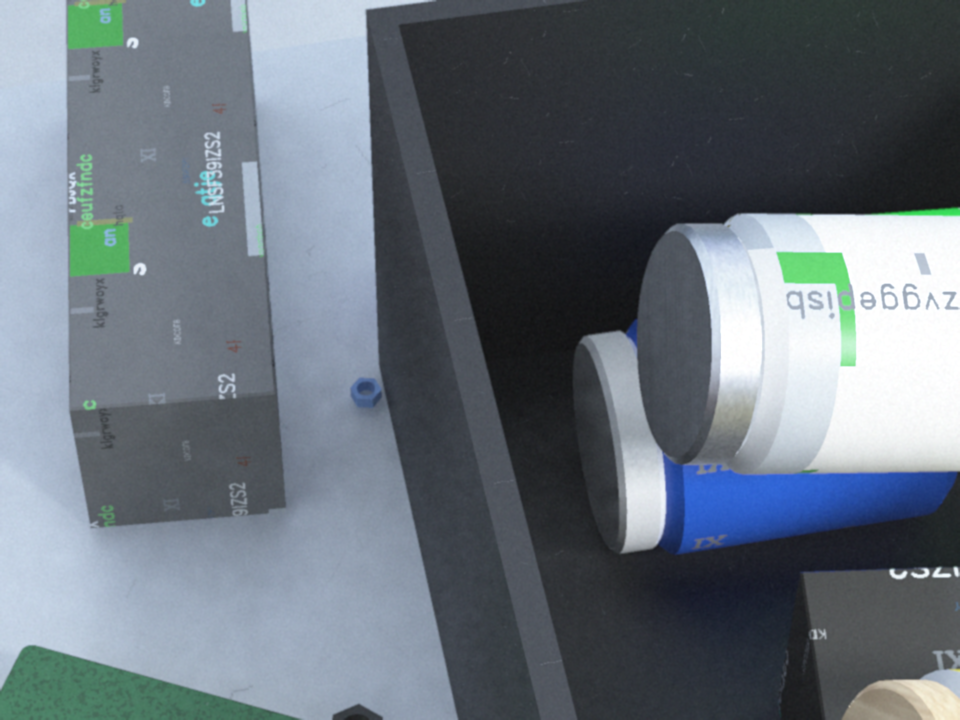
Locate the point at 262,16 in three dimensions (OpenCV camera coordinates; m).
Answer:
(-0.189, -0.299, 2.248)

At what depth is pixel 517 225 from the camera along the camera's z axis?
86.7 centimetres

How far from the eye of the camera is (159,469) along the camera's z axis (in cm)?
85.3

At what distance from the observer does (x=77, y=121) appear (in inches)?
35.76

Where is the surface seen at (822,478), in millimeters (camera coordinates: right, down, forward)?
(109, 38, 821)

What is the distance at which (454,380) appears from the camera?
703 millimetres

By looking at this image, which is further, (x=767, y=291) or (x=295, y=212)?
(x=295, y=212)

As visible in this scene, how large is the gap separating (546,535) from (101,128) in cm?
21.2

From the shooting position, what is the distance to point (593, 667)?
32.93 inches

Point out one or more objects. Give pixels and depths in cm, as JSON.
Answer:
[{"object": "jar", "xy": [804, 344], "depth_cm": 68.7}, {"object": "nut", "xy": [364, 386], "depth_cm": 91.3}]

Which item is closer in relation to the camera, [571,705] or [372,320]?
[571,705]

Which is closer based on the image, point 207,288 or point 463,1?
point 463,1

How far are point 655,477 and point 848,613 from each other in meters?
0.083

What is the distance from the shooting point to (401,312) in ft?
2.680

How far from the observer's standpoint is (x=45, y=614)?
852mm

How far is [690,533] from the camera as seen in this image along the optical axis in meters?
0.825

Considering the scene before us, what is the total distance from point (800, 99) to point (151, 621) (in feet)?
0.899

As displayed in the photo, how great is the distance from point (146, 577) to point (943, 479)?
0.868ft
